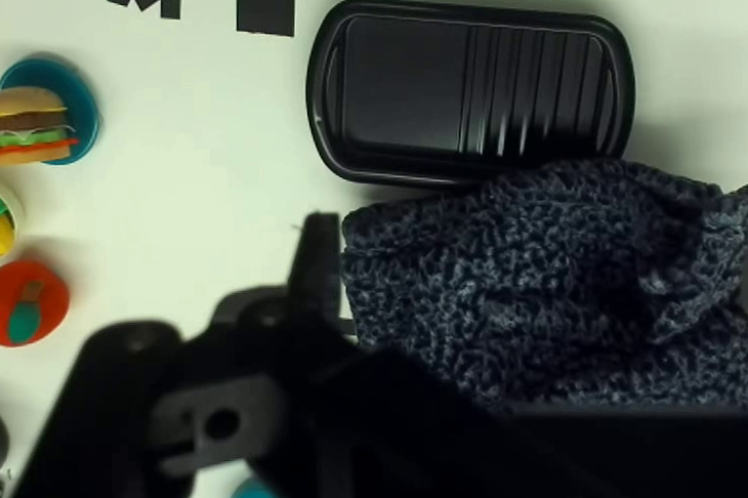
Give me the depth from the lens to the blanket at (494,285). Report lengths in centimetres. 55.8
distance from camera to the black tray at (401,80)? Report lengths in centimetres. 62.3
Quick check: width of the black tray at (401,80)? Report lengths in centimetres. 14.5
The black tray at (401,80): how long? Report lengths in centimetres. 26.3
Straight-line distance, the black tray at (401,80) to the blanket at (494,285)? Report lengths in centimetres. 18.4
